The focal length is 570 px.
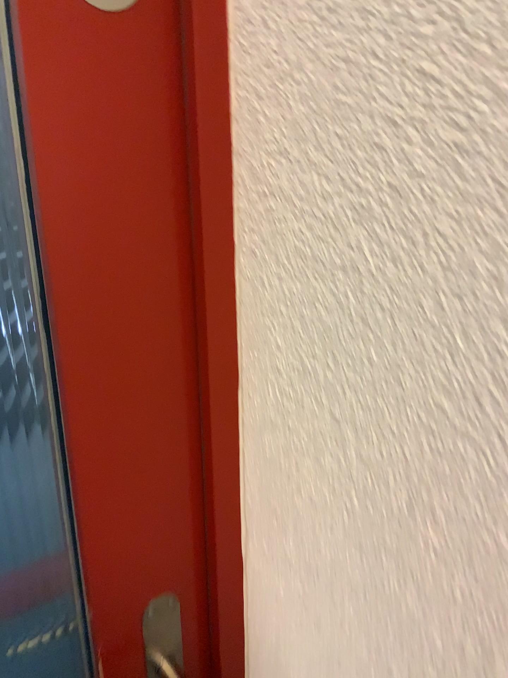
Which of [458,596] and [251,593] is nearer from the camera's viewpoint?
[458,596]

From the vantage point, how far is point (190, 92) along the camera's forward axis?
408mm

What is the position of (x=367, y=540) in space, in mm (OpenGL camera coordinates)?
(78, -141, -383)

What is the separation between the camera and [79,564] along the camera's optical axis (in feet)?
1.57

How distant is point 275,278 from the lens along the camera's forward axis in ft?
1.39

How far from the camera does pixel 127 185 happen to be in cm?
42

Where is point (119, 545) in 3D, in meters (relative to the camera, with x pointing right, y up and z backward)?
(-0.12, -0.19, -0.50)

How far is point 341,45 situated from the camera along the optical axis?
32 cm

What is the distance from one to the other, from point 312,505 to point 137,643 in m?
0.24

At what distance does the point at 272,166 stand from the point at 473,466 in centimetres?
24

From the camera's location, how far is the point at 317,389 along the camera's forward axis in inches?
15.6

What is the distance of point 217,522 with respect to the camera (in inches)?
20.9

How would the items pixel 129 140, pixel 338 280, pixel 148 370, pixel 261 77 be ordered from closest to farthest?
pixel 338 280 < pixel 261 77 < pixel 129 140 < pixel 148 370

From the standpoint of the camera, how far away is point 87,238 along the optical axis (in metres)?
0.41

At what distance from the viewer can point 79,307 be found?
418 millimetres

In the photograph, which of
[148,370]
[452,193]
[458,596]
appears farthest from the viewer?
[148,370]

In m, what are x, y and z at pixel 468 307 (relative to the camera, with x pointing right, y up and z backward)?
(0.11, 0.01, -0.28)

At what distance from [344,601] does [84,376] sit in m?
0.25

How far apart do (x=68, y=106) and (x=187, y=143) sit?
0.09 meters

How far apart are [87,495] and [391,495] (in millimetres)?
249

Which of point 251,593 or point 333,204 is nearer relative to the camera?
point 333,204

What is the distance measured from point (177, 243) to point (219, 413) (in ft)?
0.50

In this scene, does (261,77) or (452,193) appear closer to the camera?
(452,193)
